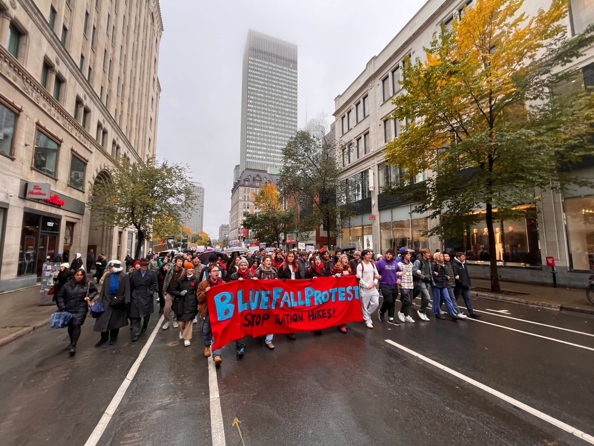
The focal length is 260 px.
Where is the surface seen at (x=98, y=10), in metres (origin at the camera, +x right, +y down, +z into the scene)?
(-16.69, -17.80, 21.98)

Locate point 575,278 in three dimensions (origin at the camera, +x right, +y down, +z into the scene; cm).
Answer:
(1331, 266, 1254)

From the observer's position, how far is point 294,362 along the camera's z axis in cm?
483

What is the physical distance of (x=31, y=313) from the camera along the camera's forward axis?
333 inches

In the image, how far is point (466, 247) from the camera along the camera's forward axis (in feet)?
59.5

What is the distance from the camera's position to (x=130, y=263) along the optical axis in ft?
45.1

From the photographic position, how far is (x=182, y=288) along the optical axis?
20.2 feet

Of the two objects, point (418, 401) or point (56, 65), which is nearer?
point (418, 401)

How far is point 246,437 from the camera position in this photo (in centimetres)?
288

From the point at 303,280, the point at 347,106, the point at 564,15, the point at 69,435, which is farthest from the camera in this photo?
the point at 347,106

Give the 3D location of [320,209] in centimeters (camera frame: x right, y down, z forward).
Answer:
(214, -122, 2402)

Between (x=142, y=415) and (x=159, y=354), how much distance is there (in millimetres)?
2239

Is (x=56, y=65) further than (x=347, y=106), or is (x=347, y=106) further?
(x=347, y=106)

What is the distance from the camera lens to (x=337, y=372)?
14.5 ft

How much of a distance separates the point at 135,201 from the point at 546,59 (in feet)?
74.1

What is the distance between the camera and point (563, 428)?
9.69 ft

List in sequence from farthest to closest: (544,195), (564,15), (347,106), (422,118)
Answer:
(347,106) → (422,118) → (544,195) → (564,15)

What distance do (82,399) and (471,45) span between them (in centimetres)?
1762

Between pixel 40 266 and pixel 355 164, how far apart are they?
26.9 meters

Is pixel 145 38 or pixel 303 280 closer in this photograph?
pixel 303 280

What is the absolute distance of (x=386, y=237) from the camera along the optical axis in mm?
24328

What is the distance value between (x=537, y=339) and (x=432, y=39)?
23547 mm

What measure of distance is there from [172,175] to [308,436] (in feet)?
66.1
